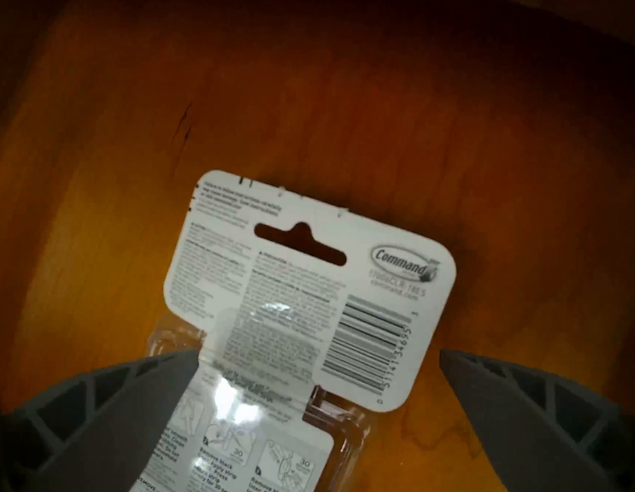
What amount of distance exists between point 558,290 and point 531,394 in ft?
0.22

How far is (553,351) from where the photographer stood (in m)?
0.12

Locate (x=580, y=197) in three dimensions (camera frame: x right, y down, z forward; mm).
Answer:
(100, -19, 126)

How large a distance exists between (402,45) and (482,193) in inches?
2.89

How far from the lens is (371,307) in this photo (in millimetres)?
110

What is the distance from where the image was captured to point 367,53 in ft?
0.50

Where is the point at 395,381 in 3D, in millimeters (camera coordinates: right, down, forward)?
(24, 41, 106)

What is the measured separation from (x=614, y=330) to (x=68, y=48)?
0.32 meters

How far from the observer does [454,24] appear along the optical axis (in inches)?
5.71

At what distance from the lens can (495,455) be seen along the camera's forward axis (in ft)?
0.25

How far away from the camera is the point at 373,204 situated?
146 millimetres

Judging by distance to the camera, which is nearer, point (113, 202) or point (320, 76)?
point (320, 76)

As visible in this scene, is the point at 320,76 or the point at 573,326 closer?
the point at 573,326

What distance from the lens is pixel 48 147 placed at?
0.644 ft

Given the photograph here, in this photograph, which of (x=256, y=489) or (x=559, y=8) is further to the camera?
(x=256, y=489)

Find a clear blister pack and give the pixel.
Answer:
[263, 354]

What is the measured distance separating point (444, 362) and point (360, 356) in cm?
2.7

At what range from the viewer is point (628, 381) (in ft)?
0.37
